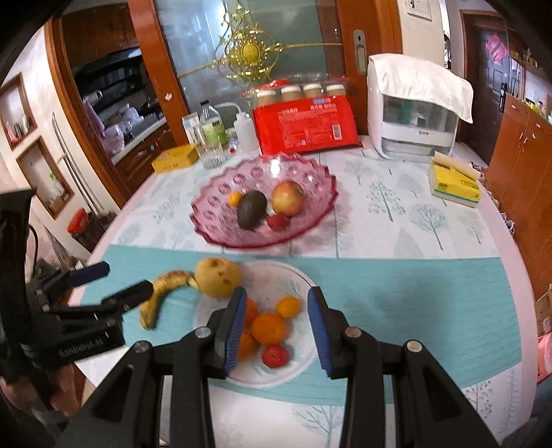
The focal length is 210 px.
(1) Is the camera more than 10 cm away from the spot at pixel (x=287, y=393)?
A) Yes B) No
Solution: A
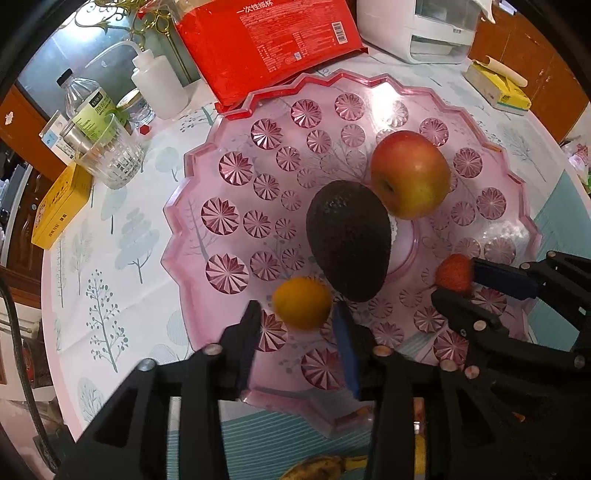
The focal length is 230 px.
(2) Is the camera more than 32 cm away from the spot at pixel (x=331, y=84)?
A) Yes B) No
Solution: B
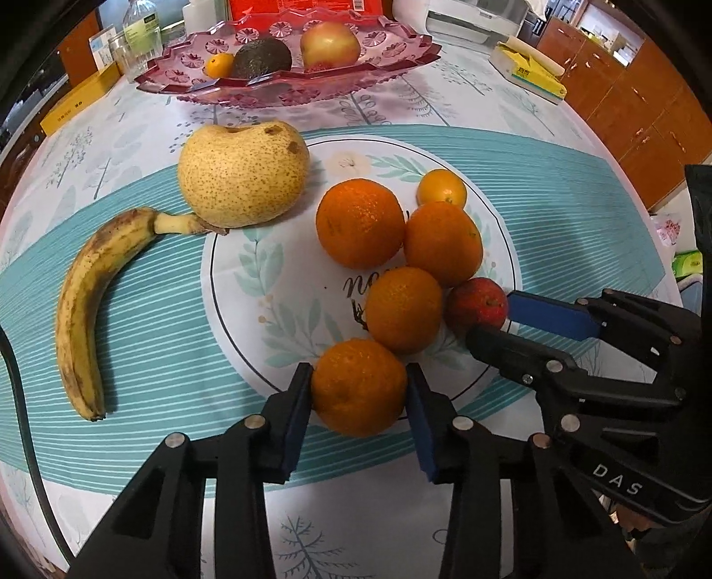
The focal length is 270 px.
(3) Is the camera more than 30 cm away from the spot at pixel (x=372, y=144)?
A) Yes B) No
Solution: B
